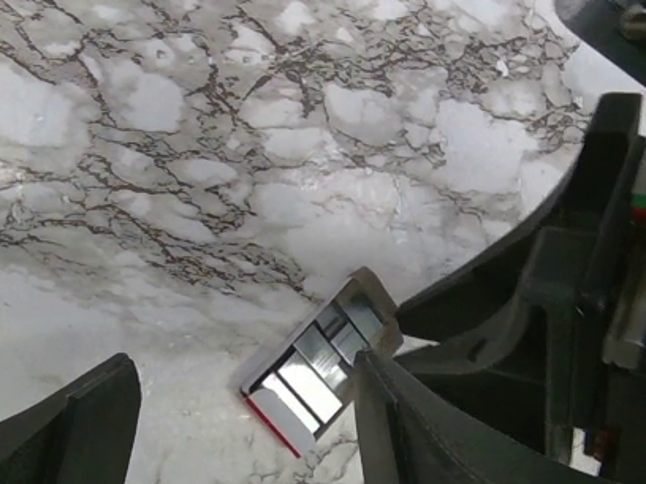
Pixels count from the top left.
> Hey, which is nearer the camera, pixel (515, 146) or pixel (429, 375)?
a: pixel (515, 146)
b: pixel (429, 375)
b
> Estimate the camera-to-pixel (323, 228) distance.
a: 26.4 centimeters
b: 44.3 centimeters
a
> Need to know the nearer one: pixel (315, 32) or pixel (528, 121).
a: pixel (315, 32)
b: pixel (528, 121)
a
